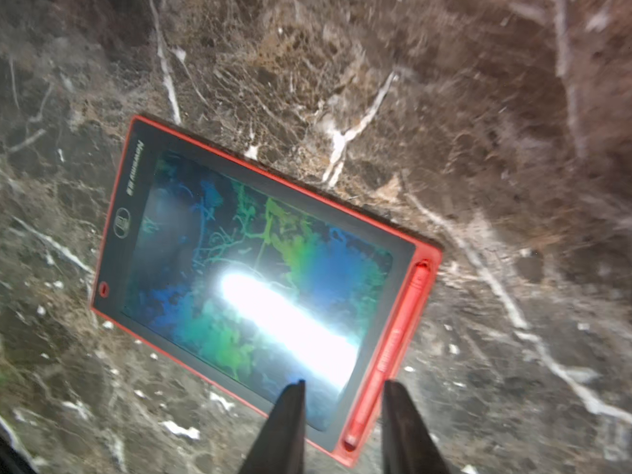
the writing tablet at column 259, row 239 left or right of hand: left
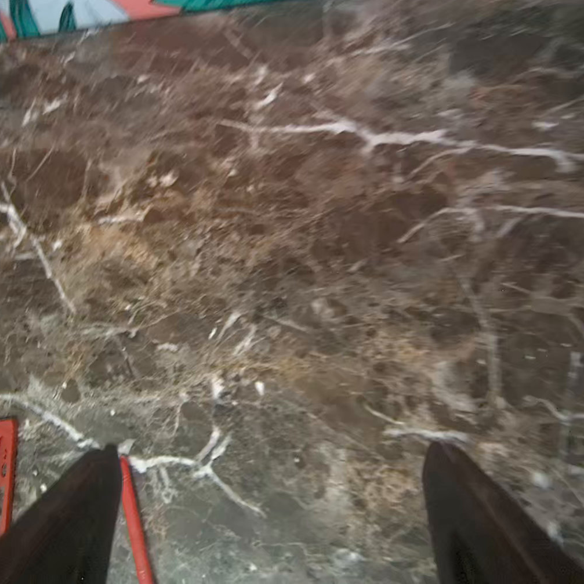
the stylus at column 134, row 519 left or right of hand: left
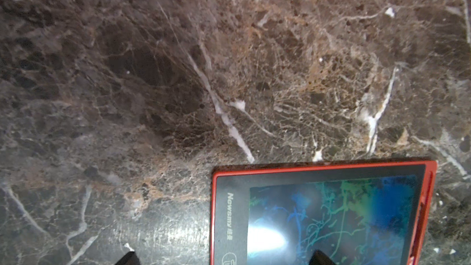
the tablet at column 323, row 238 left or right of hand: right
